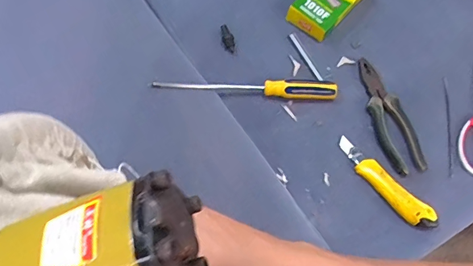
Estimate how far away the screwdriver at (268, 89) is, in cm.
67.6
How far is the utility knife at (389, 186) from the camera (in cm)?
63.3
